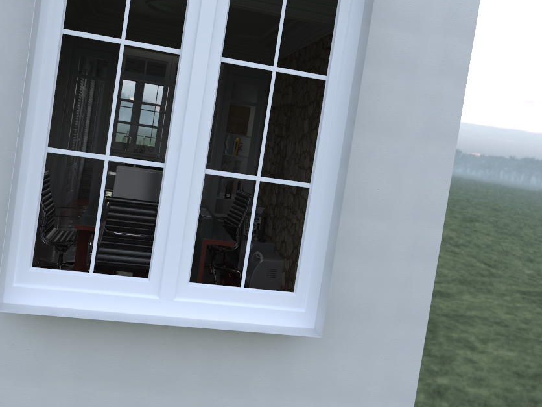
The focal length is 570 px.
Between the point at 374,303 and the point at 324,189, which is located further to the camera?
the point at 374,303

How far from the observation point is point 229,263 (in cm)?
749

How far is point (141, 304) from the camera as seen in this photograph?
2774mm

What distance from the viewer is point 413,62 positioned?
3051mm

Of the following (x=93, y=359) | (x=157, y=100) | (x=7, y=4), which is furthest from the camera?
(x=157, y=100)

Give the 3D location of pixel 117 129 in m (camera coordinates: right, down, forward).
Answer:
(-2.26, -1.09, 8.37)

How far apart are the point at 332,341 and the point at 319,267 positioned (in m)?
0.48

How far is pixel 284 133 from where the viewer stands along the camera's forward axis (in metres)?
7.02

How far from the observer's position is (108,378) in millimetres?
2923

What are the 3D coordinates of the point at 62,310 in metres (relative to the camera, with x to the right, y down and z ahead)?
(-0.96, 0.49, 2.66)

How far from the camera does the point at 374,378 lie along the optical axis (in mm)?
3234

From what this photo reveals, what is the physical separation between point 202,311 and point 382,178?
117 centimetres

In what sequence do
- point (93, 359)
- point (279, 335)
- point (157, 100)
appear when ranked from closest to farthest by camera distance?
point (93, 359) < point (279, 335) < point (157, 100)

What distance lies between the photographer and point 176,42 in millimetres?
7982

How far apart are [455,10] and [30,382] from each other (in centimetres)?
291

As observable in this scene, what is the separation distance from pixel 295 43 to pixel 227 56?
163 cm

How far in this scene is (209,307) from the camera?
2845mm

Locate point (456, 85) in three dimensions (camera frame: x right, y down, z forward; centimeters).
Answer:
(101, -65, 312)

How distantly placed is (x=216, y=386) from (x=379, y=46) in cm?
198

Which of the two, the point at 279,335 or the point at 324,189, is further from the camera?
the point at 279,335

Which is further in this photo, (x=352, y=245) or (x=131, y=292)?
(x=352, y=245)

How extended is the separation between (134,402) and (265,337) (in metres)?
0.74

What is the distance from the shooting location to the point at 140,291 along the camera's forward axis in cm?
278
